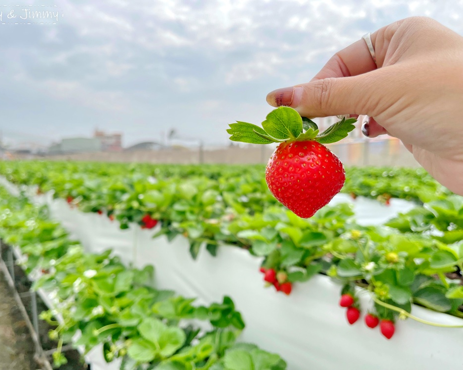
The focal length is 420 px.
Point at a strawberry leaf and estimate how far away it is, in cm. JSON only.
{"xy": [249, 133], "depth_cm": 18.5}
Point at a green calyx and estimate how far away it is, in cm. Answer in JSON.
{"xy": [289, 129], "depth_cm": 18.8}
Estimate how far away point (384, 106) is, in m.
0.222
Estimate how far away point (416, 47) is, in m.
0.230
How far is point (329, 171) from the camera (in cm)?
20.8
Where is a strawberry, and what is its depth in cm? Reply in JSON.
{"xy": [298, 159], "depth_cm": 20.4}
